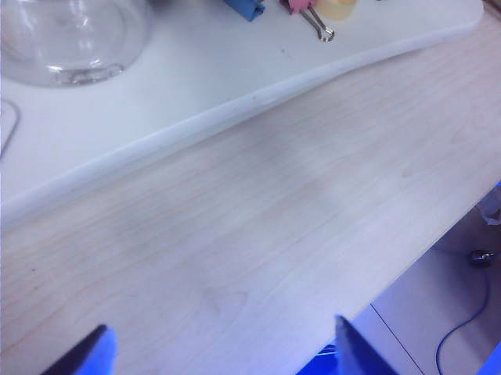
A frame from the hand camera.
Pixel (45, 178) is 2.2 inches above the table.
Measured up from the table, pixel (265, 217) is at 0.0 inches.
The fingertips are 5.2 inches off the table.
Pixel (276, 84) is 2.2 inches above the table.
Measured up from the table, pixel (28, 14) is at 2.3 inches.
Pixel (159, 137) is 2.1 inches above the table.
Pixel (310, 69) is 2.2 inches above the table.
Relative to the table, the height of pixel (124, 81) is 2.2 inches.
